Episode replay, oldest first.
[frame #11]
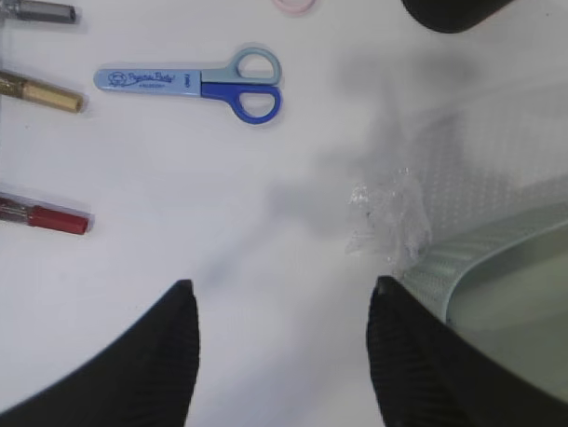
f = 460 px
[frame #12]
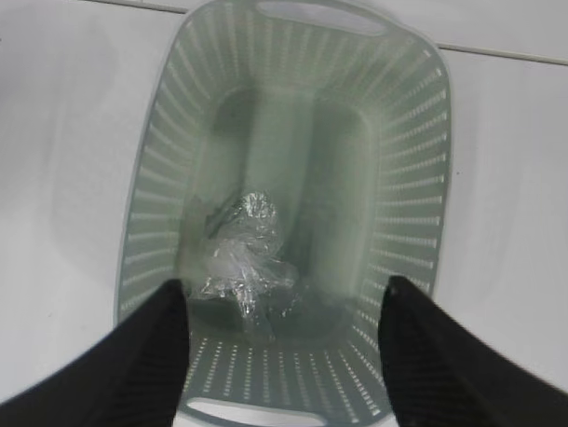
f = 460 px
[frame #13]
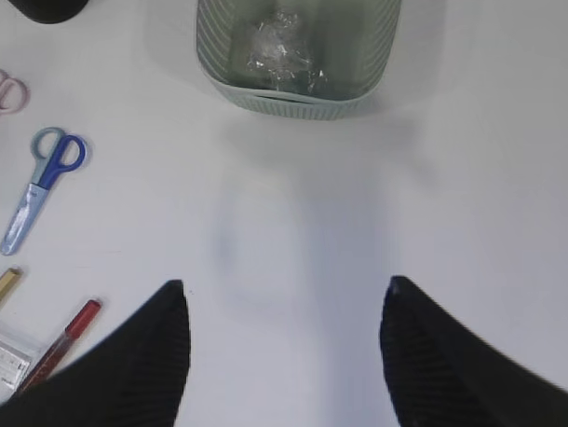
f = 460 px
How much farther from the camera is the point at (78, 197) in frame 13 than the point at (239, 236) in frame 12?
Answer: 14.6 cm
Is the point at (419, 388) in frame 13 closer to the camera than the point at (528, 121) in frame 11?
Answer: Yes
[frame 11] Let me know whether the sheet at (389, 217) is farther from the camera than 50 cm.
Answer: No
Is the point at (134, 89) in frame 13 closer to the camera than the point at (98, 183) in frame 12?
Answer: No
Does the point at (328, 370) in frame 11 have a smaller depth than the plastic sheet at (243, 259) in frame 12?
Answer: No
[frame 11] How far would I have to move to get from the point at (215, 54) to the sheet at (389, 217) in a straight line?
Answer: 17.0 cm
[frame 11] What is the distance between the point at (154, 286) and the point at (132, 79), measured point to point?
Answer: 13.9 cm
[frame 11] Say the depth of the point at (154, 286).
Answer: 31.1 cm
